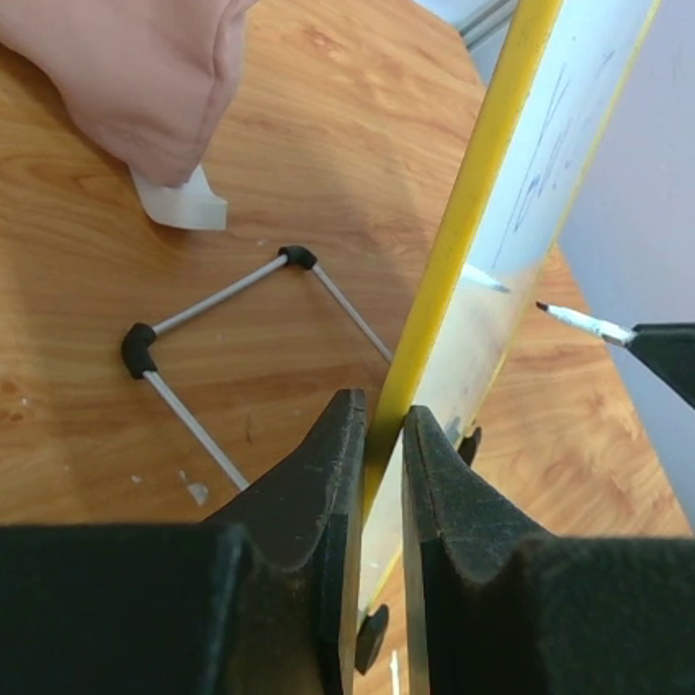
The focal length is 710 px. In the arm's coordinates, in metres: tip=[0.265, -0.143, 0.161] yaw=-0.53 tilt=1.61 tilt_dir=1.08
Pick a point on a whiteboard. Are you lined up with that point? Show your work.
Whiteboard: at (453, 306)
Going straight down, the gripper lands at: (383, 414)
Offset right in the image ≈ -0.010 m (measured in the arm's xy plane; from this camera angle, the point appears right of the landing spot)
Offset up in the image ≈ 0.006 m
Image right, in the arm's axes = (cos(yaw), sin(yaw)) = (cos(-0.53), sin(-0.53)) = (0.863, -0.506)
Image up, in the arm's axes = (-sin(yaw), cos(yaw)) = (0.506, 0.863)
Move = offset right * image right + offset up * image up = -0.010 * (0.863, -0.506) + 0.006 * (0.506, 0.863) = (-0.006, 0.010) m
Target = tip + move = (0.265, -0.143) + (-0.006, 0.010) = (0.259, -0.133) m
Length of the move = sqrt((-0.006)^2 + 0.010^2) = 0.012 m
Lined up (within 0.02 m)? 0.012 < 0.02, so yes
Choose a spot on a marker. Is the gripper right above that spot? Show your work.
Marker: at (607, 331)
Going straight down, the gripper lands at: (383, 414)
Offset right in the image ≈ 0.192 m
Offset up in the image ≈ 0.169 m
Image right, in the arm's axes = (cos(yaw), sin(yaw)) = (cos(-0.53), sin(-0.53)) = (0.863, -0.506)
Image up, in the arm's axes = (-sin(yaw), cos(yaw)) = (0.506, 0.863)
Move = offset right * image right + offset up * image up = 0.192 * (0.863, -0.506) + 0.169 * (0.506, 0.863) = (0.251, 0.049) m
Target = tip + move = (0.265, -0.143) + (0.251, 0.049) = (0.516, -0.094) m
Length of the move = sqrt(0.251^2 + 0.049^2) = 0.256 m
Lined up (within 0.02 m)? 0.256 >= 0.02, so no
